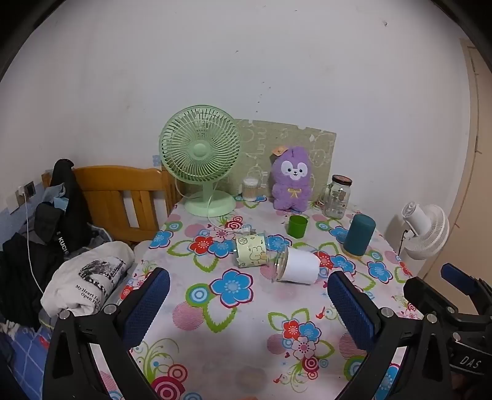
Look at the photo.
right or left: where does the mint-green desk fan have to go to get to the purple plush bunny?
right
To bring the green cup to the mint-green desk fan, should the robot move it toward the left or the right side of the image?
left
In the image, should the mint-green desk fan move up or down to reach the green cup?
down
